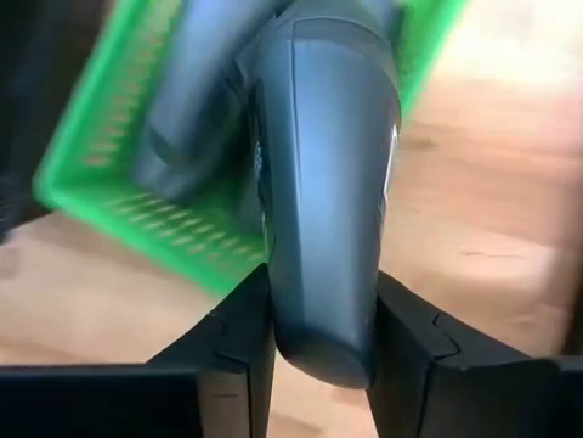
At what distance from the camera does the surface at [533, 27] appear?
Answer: About 0.188 metres.
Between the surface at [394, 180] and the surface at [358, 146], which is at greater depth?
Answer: The surface at [394, 180].
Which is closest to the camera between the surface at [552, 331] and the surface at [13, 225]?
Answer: The surface at [13, 225].
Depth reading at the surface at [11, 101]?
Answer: About 0.210 metres.
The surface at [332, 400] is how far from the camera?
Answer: About 0.202 metres.
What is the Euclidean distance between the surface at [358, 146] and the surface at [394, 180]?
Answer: About 0.127 metres.
